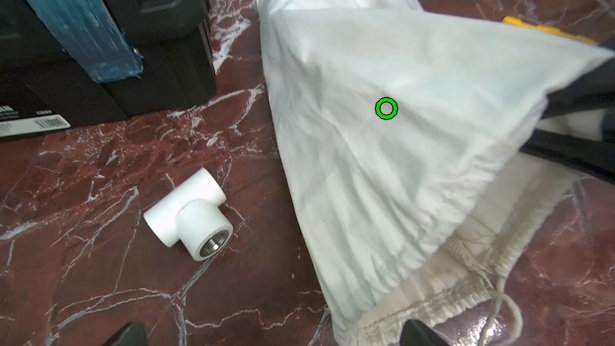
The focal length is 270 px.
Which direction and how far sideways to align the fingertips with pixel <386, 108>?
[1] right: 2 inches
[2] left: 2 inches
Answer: [1]
